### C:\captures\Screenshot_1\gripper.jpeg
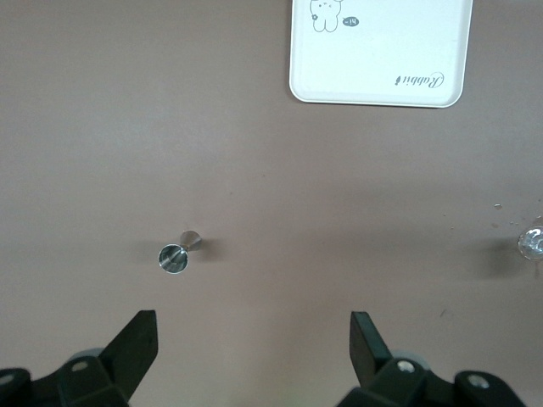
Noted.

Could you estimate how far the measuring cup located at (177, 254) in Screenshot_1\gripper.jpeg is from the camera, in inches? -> 21.0 in
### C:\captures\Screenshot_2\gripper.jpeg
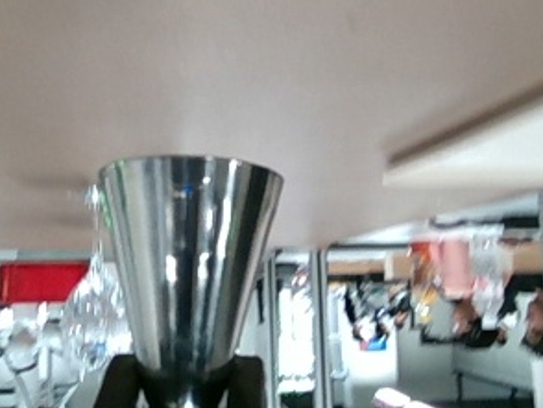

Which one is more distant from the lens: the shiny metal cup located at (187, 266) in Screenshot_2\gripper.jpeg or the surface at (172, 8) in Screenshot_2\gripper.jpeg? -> The surface at (172, 8) in Screenshot_2\gripper.jpeg
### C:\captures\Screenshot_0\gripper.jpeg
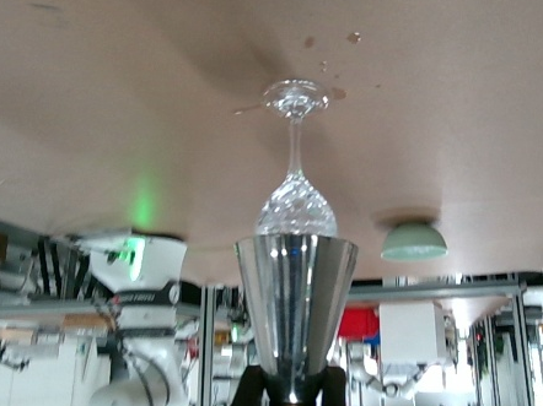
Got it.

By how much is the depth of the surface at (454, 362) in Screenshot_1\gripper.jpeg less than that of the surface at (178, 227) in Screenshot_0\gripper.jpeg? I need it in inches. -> 11.4 in
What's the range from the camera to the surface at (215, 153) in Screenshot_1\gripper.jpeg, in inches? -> 23.7 in
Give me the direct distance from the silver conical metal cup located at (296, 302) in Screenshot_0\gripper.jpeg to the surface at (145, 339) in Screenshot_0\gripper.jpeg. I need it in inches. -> 35.5 in
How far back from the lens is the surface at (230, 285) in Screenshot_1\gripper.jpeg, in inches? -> 25.3 in
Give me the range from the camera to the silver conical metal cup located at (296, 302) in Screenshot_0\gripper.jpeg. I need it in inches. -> 5.5 in
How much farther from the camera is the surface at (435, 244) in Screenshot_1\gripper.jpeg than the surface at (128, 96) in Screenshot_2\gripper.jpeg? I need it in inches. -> 9.7 in
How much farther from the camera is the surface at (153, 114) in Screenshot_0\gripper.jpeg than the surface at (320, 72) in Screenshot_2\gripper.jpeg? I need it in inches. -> 6.7 in
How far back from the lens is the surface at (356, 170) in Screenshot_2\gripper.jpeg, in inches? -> 26.5 in
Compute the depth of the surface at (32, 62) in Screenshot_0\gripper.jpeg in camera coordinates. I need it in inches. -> 17.4 in
